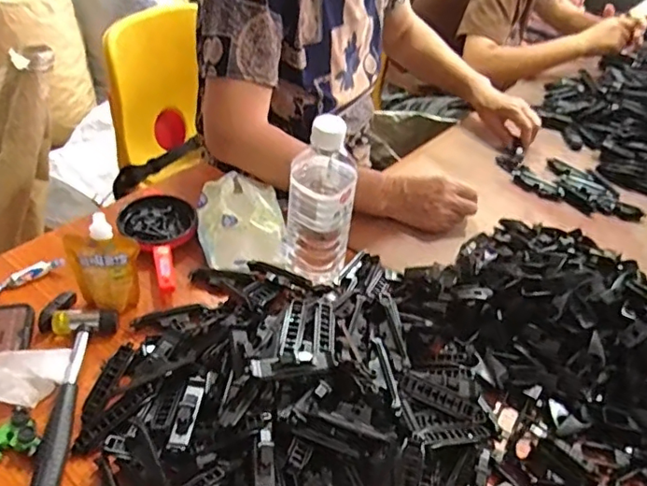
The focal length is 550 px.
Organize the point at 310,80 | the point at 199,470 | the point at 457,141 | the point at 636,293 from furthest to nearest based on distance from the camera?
the point at 457,141 > the point at 310,80 > the point at 636,293 > the point at 199,470

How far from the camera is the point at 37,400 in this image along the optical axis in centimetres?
50.4

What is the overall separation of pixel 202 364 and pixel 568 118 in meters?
0.868

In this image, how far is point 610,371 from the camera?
566 millimetres

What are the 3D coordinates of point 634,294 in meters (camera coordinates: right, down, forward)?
(0.349, 0.058, 0.619)

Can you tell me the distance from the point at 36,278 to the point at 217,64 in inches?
12.97

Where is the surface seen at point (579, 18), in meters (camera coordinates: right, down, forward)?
(0.731, -0.642, 1.574)

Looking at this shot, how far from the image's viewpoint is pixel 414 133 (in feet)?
4.010

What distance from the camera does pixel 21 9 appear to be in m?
1.655

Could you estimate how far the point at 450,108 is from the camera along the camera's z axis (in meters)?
1.409

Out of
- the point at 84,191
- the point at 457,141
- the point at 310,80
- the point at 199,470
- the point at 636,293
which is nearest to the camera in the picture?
the point at 199,470

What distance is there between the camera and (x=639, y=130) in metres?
1.004

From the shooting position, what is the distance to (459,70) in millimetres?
1040

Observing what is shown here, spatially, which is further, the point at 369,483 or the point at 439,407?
the point at 439,407

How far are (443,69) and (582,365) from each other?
67.6cm

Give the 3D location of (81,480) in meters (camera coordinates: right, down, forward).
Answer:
(-0.201, 0.198, 0.458)

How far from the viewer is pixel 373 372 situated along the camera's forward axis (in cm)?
50.3

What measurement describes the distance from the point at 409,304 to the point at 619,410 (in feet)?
0.770

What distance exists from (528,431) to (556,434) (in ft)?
0.082

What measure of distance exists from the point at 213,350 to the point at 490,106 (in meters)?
0.703

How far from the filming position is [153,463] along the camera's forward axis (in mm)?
445

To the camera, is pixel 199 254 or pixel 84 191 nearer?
pixel 199 254

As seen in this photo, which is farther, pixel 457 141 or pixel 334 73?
pixel 457 141
